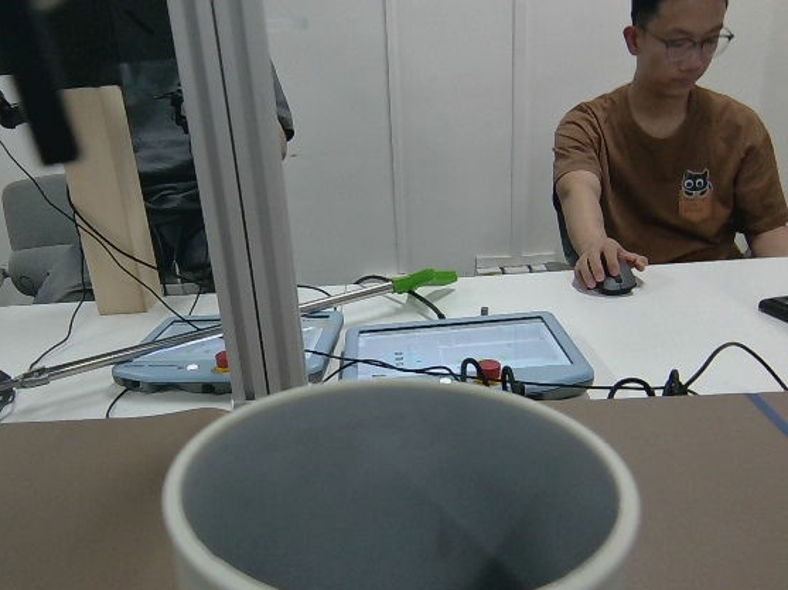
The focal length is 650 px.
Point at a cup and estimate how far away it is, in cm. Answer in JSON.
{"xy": [409, 529], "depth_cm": 16.1}
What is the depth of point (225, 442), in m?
0.143
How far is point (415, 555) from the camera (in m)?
0.162
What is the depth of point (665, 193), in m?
1.494
